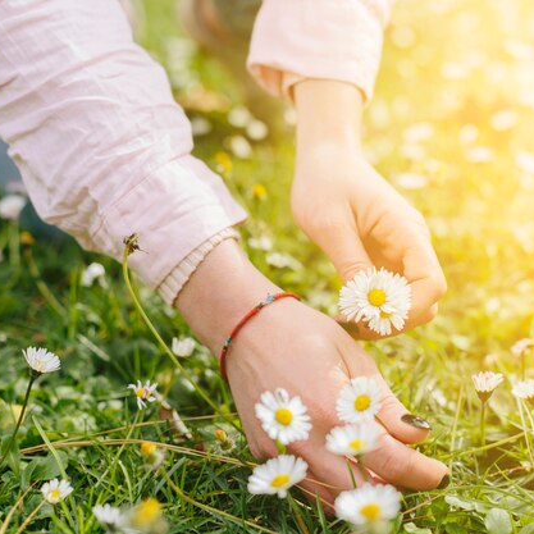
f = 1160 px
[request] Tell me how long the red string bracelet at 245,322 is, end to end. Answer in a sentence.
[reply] My estimate is 6.3cm.
